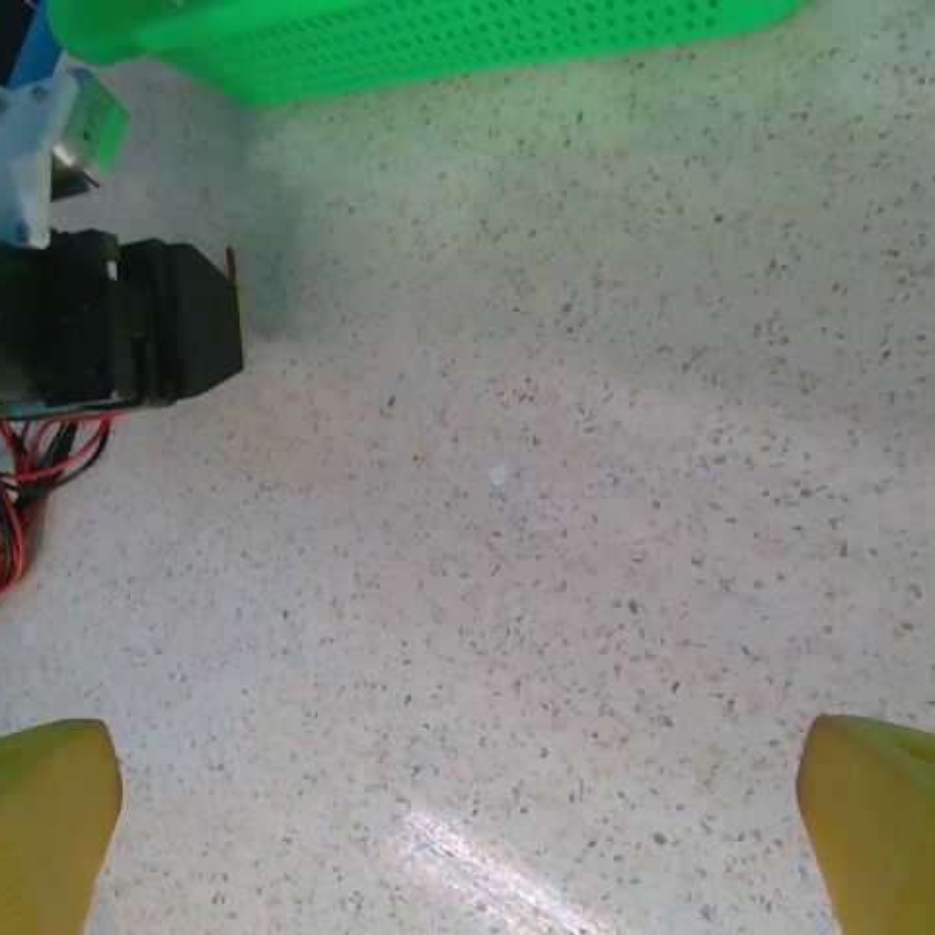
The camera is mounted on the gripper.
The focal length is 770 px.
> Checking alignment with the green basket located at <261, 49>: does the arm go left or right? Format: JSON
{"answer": "left"}
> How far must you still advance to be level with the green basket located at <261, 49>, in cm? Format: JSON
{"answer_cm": 30}
